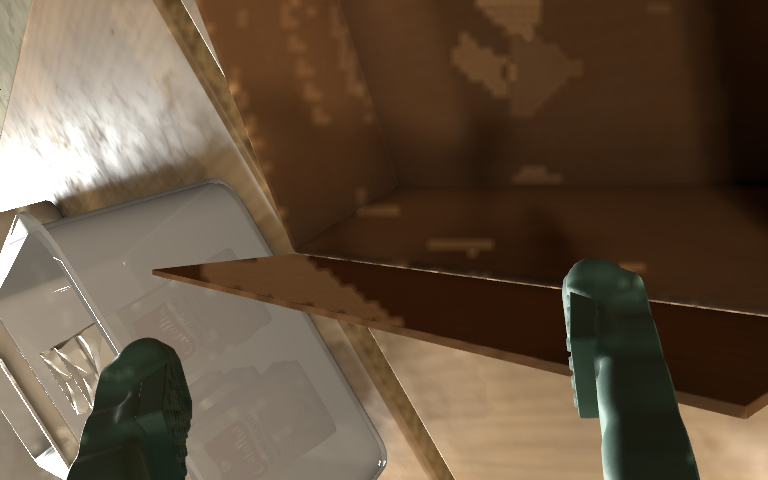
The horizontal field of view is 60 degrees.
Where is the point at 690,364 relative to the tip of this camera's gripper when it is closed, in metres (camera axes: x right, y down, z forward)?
(0.077, 0.004, -0.010)

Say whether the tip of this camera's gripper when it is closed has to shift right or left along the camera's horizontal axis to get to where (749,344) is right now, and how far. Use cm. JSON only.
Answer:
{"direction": "right", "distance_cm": 10.1}

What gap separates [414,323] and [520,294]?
6.4 cm

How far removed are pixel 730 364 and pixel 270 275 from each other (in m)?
0.213

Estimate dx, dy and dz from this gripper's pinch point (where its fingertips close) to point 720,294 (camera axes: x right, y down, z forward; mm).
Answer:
(117, -8, 53)

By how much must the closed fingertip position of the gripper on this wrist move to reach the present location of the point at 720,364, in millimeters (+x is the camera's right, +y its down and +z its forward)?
(85, 4, -10)

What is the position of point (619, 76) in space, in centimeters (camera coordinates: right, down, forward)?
(11.1, -7.7, 31.3)

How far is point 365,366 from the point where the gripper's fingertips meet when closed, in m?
0.470

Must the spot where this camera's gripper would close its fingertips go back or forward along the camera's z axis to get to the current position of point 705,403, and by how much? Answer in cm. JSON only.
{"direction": "back", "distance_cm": 3.3}

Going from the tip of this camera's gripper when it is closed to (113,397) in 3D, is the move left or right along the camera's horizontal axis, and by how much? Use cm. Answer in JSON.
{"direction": "left", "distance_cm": 5.8}

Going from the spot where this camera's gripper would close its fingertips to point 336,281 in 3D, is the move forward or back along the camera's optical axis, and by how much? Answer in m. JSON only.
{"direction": "forward", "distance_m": 0.128}

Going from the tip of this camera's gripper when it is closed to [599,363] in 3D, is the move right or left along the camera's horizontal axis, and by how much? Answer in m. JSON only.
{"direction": "right", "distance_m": 0.044}

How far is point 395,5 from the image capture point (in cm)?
38.9

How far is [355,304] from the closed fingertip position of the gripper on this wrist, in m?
0.074

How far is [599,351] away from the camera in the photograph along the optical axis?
0.421 feet

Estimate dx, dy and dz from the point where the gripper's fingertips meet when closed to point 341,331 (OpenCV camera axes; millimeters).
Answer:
(-38, 61, 459)

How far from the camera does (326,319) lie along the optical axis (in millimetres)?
641

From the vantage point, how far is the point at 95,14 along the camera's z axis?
26.97 inches

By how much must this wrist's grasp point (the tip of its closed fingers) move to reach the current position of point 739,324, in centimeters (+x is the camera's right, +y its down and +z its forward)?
(11.1, 0.0, 3.0)
